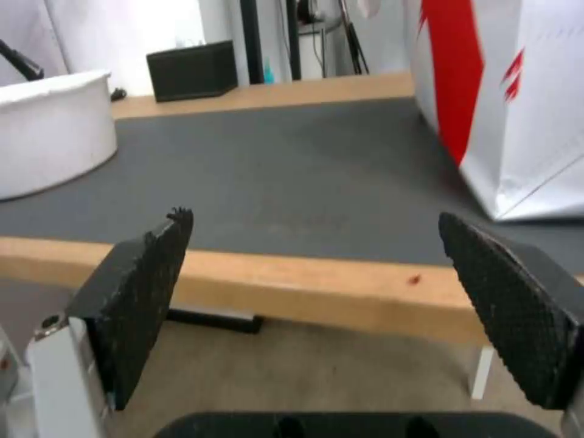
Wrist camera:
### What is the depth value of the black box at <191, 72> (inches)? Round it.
About 30 inches.

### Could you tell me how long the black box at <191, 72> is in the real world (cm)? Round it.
About 22 centimetres.

